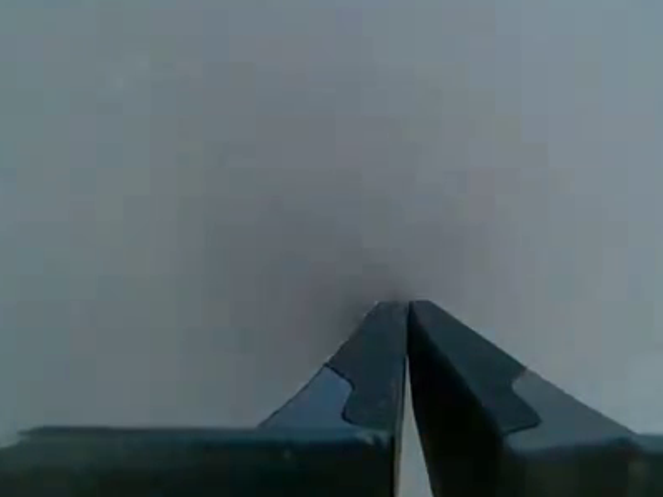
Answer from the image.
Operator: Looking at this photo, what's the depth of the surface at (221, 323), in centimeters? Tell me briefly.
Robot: Looks like 10.8 centimetres.
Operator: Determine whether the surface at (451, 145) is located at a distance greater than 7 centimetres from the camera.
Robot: yep
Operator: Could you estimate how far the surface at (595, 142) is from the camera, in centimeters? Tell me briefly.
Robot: 11.9 centimetres.
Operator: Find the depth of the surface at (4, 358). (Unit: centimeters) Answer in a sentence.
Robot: Its depth is about 10.1 centimetres.
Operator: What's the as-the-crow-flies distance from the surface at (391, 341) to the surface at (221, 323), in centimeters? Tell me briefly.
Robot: About 3.9 centimetres apart.
